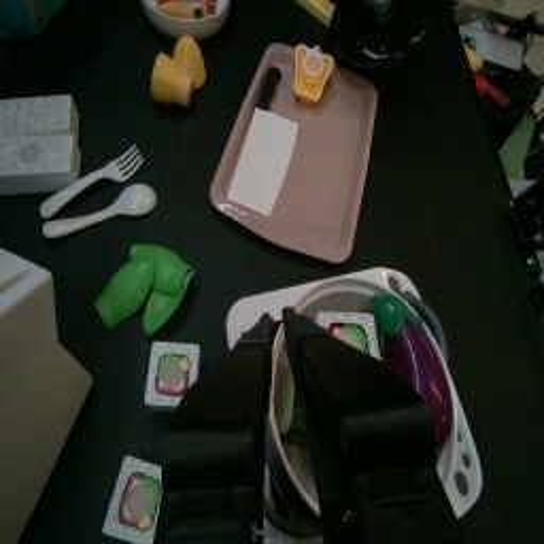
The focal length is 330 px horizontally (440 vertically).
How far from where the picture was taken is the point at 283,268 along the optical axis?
1.188ft

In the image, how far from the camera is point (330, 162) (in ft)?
1.351

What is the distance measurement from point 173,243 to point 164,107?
15.2 centimetres

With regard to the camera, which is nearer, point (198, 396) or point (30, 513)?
point (198, 396)

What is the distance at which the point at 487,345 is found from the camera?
0.356 m

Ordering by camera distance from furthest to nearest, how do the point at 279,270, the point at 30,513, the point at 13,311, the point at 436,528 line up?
1. the point at 279,270
2. the point at 30,513
3. the point at 13,311
4. the point at 436,528

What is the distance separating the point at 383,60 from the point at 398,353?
301 millimetres

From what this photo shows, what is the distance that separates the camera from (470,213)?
16.27 inches

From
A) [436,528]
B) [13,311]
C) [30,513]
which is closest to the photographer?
[436,528]

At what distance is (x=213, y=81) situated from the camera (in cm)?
44.4

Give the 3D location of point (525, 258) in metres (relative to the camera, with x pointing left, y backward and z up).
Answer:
(-0.303, -0.395, 0.015)

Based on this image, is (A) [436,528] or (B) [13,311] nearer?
(A) [436,528]

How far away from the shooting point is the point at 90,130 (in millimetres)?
398

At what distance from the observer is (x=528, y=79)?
0.608m

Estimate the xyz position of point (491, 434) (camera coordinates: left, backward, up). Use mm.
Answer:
(-215, -324, -118)

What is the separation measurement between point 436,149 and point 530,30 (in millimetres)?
403

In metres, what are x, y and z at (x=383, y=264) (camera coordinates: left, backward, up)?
(-0.124, -0.375, 0.008)

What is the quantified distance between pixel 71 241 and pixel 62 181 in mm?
52

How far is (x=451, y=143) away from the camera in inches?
17.77

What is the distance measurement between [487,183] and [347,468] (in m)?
0.480

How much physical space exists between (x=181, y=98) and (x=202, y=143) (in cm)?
4.9

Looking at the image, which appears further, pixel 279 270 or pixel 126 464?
pixel 279 270

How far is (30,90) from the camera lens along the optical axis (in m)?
0.410
